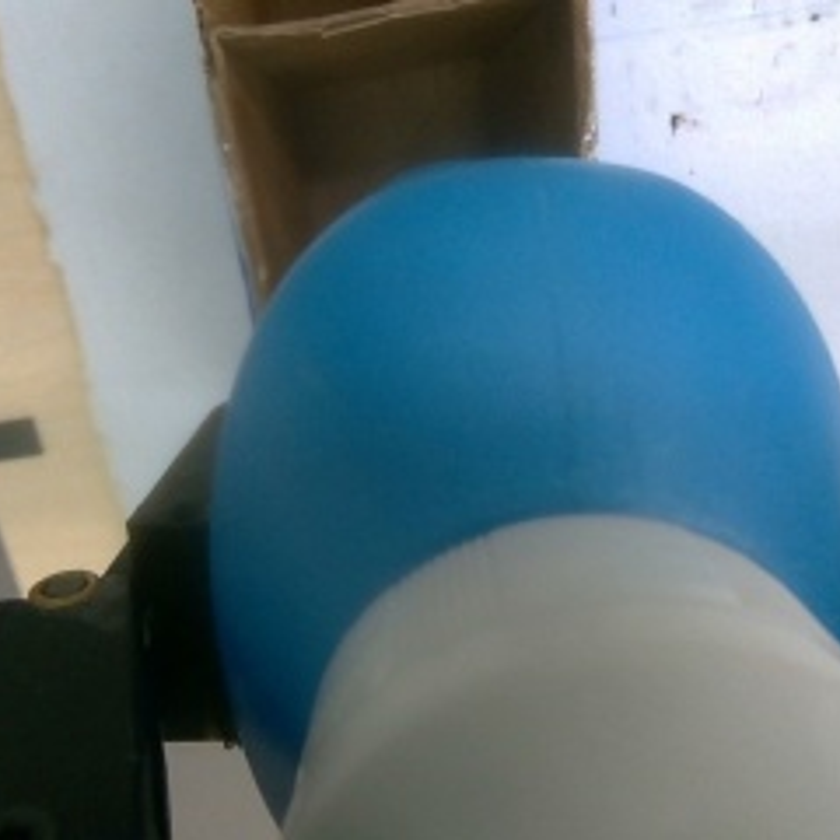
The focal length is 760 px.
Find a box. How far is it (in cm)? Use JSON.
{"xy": [323, 110], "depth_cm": 34.9}
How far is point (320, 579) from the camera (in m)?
0.079
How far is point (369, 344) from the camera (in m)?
0.080
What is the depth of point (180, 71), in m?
0.352
